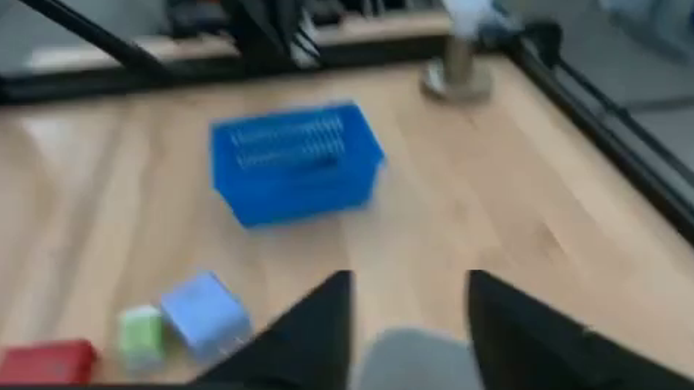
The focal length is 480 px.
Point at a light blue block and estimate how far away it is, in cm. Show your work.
Location: (206, 314)
Endpoints: (181, 336), (235, 297)
Apparent span = √((235 − 181)² + (336 − 297)²) = 67 px
Physical span ≈ 4.4 cm
Depth = focal length × physical span / apparent span = 480 × 4.4 / 67 = 31.5 cm
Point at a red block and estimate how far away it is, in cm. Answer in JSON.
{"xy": [49, 364], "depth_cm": 31.1}
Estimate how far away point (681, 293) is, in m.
0.380
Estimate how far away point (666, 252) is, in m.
0.413
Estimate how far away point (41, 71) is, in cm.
66.9
